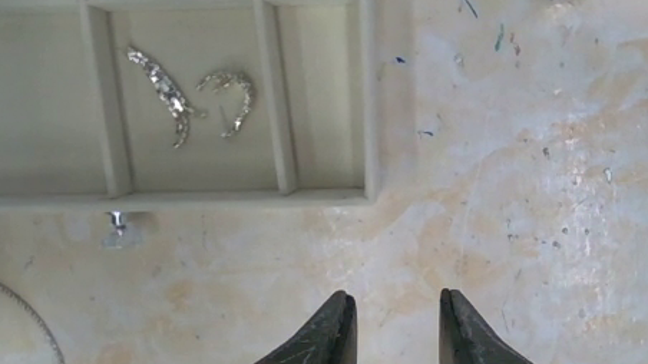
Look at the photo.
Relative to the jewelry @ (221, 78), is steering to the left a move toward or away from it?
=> toward
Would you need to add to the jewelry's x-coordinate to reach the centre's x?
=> yes
